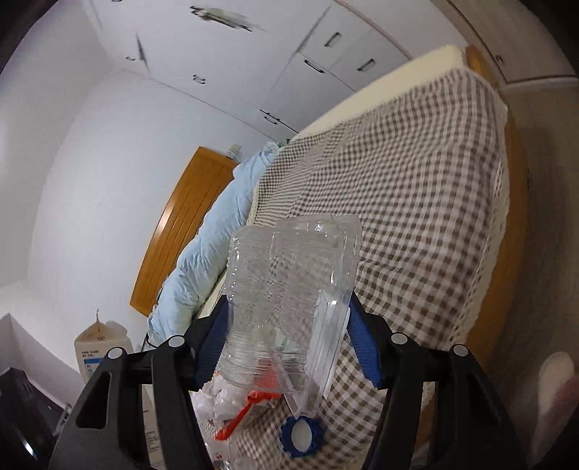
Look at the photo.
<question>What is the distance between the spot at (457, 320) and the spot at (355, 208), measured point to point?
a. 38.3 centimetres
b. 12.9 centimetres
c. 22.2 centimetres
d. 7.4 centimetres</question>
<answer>c</answer>
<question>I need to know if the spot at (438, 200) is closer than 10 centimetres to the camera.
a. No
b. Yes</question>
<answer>a</answer>
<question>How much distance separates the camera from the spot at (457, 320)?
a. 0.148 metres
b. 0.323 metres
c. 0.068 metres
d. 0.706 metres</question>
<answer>a</answer>
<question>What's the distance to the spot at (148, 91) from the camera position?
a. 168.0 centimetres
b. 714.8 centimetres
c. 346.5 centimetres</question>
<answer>a</answer>
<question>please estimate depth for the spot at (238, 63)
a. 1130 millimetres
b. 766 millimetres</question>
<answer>a</answer>
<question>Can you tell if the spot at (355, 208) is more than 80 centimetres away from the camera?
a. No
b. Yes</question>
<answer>a</answer>
